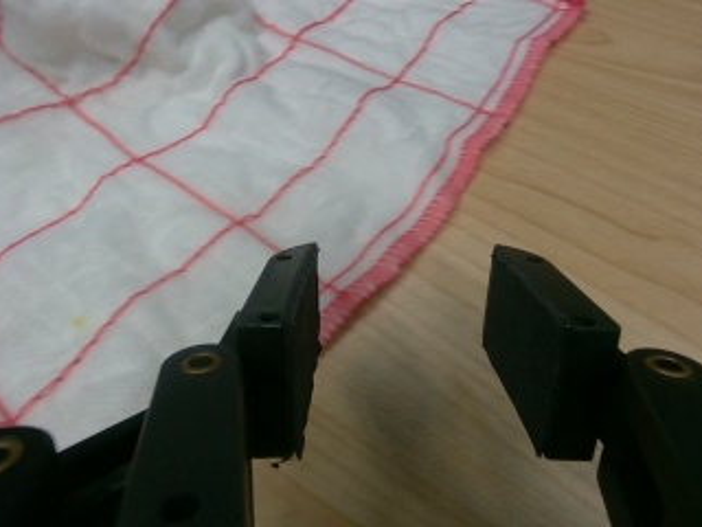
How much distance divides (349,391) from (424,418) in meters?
0.020

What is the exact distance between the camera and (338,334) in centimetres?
13.2

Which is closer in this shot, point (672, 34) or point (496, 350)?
point (496, 350)

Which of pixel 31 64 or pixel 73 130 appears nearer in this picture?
pixel 73 130

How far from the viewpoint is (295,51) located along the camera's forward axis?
0.201m

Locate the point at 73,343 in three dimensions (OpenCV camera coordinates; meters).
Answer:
(-0.077, 0.022, 0.133)

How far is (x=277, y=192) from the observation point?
160mm

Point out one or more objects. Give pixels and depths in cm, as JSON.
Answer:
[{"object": "cloth", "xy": [165, 165], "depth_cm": 16.8}]

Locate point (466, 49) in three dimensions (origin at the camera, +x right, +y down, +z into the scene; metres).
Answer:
(0.049, -0.091, 0.200)

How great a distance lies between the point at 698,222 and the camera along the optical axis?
15.0cm

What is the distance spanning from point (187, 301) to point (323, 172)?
0.062 m

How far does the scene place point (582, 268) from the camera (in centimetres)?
14.2

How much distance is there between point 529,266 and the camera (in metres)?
0.086

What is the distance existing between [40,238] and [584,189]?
17.8cm

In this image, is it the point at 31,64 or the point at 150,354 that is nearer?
the point at 150,354

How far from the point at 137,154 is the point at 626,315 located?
0.168 m

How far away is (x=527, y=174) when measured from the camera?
162mm

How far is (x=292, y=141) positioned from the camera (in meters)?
0.172
